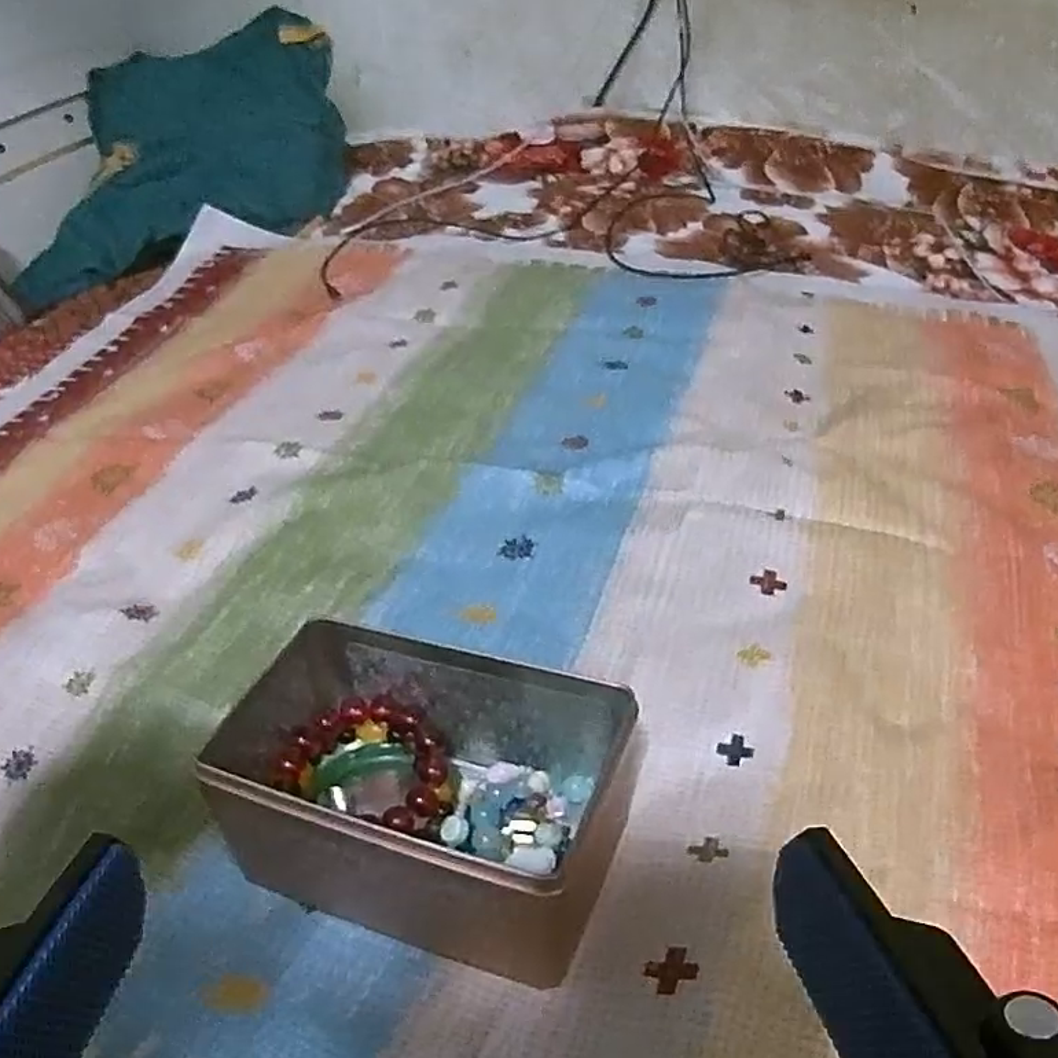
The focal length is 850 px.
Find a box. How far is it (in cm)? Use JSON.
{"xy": [477, 913], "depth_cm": 26.8}
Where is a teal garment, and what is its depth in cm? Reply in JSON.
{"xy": [234, 125], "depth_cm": 101.5}
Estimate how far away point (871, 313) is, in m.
0.684
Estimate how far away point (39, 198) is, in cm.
105.0
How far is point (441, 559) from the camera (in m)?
0.480
